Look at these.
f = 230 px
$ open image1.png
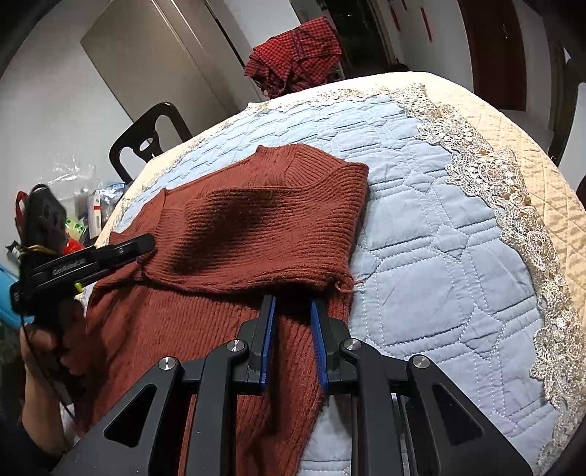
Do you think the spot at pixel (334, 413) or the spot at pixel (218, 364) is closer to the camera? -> spot at pixel (218, 364)
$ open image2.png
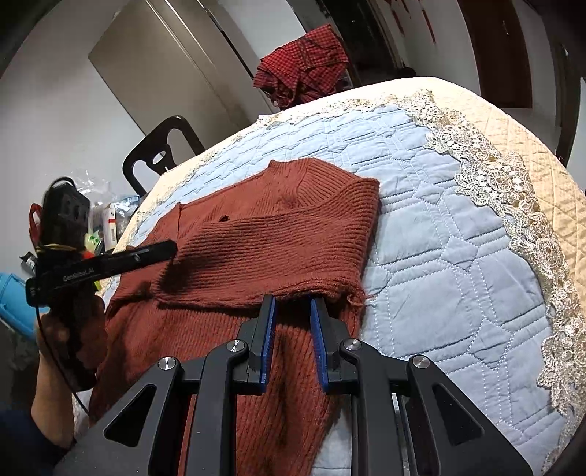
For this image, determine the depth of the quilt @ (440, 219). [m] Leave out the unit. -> 0.134
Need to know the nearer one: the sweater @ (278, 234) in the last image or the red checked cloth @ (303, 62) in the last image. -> sweater
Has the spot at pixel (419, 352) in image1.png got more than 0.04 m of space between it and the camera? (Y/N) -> Y.
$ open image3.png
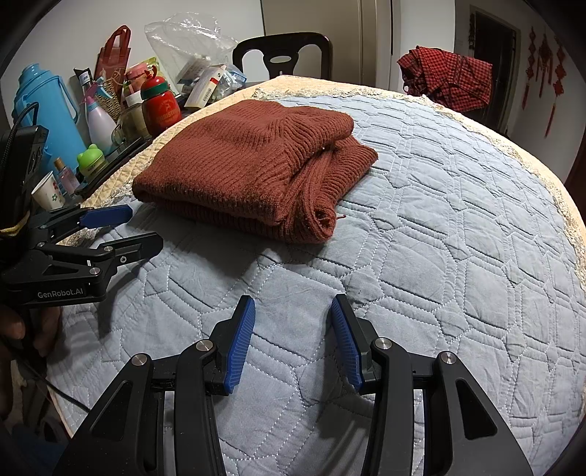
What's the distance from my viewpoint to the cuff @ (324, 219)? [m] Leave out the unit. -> 0.136
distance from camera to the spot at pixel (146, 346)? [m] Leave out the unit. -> 0.108
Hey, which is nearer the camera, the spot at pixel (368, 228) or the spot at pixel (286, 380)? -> spot at pixel (286, 380)
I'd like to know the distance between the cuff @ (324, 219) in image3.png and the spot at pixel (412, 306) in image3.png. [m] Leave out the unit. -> 0.075
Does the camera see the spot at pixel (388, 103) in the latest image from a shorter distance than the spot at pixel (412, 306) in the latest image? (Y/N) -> N.
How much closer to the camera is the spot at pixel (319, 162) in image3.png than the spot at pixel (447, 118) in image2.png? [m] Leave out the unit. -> 0.033
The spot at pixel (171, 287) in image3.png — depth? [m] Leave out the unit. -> 0.134
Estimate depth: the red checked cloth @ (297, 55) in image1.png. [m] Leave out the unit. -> 0.732
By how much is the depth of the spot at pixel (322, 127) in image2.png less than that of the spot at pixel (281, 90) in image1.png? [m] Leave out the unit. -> 0.552
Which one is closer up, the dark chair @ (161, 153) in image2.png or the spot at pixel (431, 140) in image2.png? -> spot at pixel (431, 140) in image2.png
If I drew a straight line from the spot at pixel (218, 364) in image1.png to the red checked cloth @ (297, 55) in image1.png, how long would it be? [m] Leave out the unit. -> 1.105
